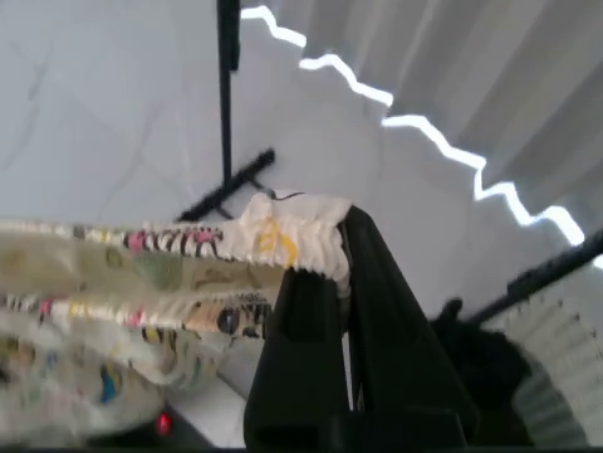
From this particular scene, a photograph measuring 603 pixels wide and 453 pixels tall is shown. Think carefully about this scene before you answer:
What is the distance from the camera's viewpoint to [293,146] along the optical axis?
1.354m

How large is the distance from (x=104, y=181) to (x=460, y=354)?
3.419 feet

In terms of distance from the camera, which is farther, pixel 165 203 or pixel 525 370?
pixel 165 203

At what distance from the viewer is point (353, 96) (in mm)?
1492

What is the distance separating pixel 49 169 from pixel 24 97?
304 mm

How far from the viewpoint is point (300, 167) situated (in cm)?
131.8

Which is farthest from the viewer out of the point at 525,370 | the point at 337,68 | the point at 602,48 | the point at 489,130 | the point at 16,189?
the point at 337,68

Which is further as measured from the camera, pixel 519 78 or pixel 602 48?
pixel 519 78

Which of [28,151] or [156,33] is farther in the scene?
[156,33]

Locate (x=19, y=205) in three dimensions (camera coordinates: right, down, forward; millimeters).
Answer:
(-773, -57, 1091)

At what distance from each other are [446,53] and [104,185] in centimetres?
109.5

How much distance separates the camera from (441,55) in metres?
1.243

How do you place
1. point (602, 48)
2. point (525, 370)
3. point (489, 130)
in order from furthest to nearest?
point (489, 130) > point (602, 48) > point (525, 370)

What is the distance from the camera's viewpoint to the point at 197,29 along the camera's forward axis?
5.024 ft

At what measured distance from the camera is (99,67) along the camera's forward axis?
138.0 cm

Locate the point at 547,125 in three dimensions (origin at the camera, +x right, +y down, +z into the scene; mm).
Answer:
(698, -288, 1148)

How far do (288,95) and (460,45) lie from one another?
581mm

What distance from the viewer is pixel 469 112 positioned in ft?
4.263

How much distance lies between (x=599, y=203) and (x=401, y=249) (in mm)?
613

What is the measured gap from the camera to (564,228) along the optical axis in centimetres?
132.3

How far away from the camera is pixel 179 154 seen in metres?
1.268

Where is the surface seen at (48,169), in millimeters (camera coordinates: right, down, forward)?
(-737, -166, 1161)

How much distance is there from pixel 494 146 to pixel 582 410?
851 millimetres
